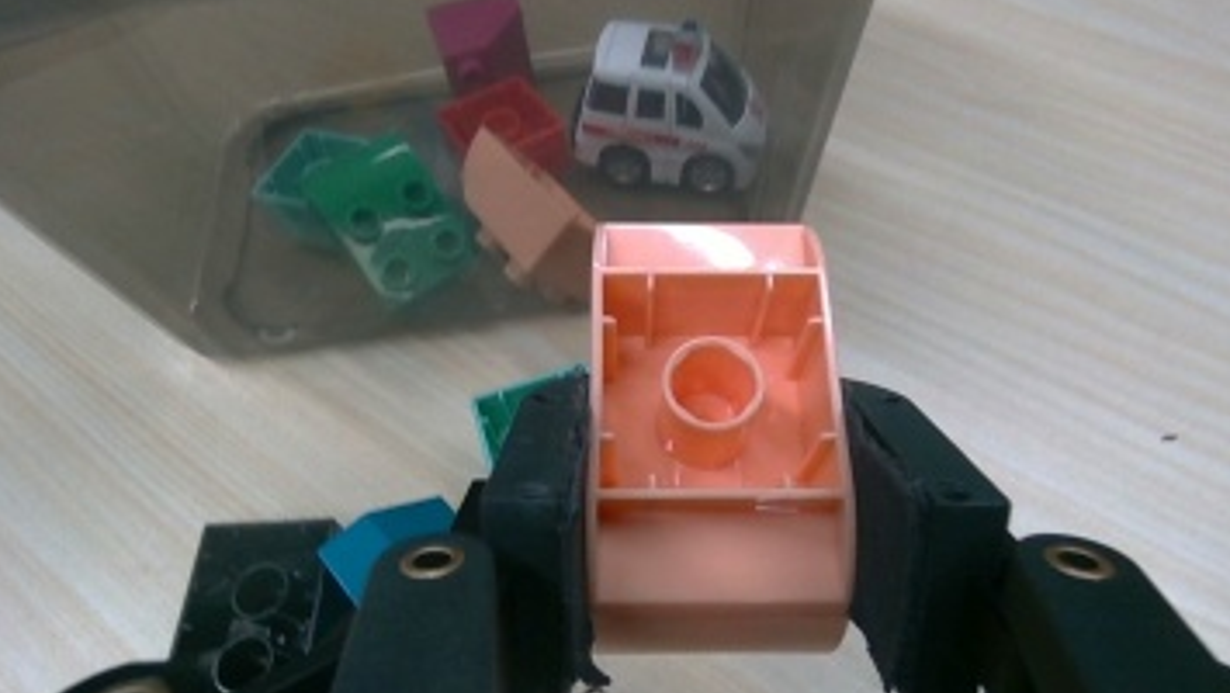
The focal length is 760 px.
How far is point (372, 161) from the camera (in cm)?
16.4
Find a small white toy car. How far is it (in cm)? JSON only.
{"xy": [673, 109], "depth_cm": 16.9}
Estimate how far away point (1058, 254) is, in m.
0.24
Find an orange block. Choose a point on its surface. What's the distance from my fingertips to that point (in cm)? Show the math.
Where the fingertips would meet: at (702, 431), depth ≈ 11.2 cm
Orange block: at (718, 455), depth ≈ 9.8 cm
Ahead = object depth − fingertip depth = 9.8 − 11.2 = -1.4 cm
Right of the fingertips ≈ 0.1 cm
Down from the fingertips ≈ 0.2 cm
Straight-line distance = √(ahead² + right² + down²) = √((-1.4)² + 0.1² + 0.2²) = 1.4 cm
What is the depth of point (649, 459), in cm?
10.1
